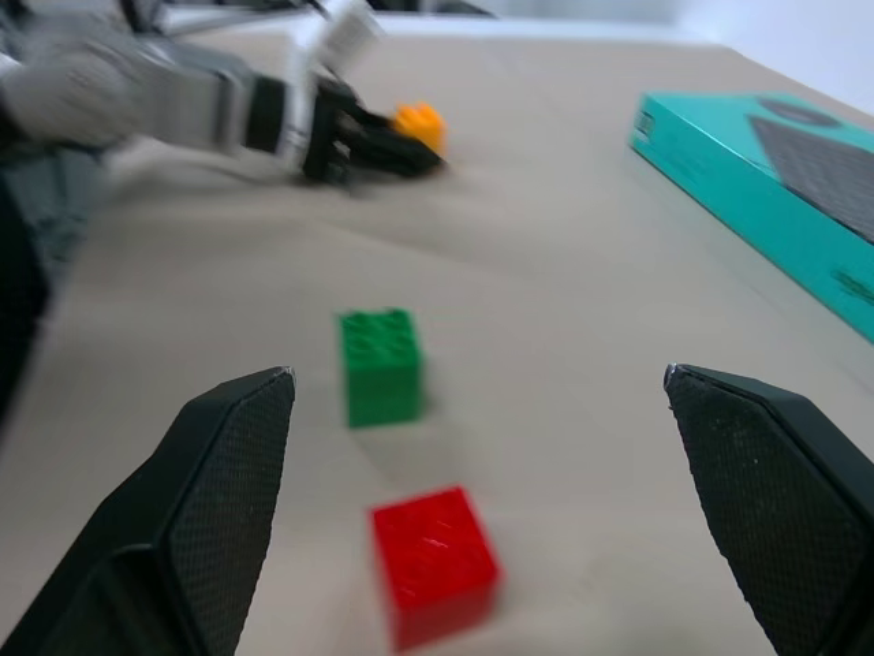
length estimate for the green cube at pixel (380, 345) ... 4.5 cm
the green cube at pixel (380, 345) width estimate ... 2.9 cm
